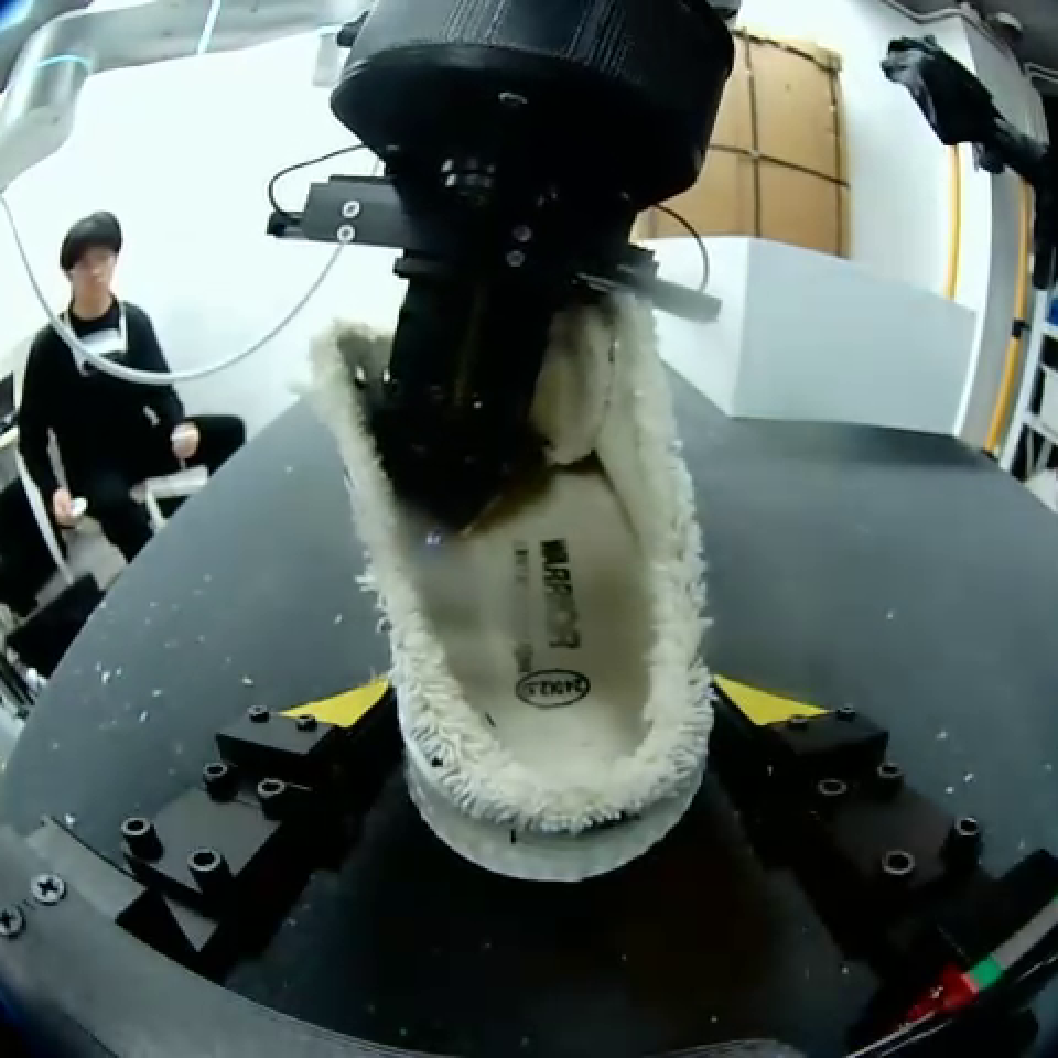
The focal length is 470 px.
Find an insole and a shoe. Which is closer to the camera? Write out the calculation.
Insole: at (538, 563), depth ≈ 13.8 cm
Shoe: at (552, 688), depth ≈ 10.9 cm
Compare the depths: 10.9 < 13.8
Closer to the camera: shoe
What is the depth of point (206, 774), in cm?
5.7
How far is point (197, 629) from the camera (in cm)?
14.4
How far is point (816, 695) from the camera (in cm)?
12.6
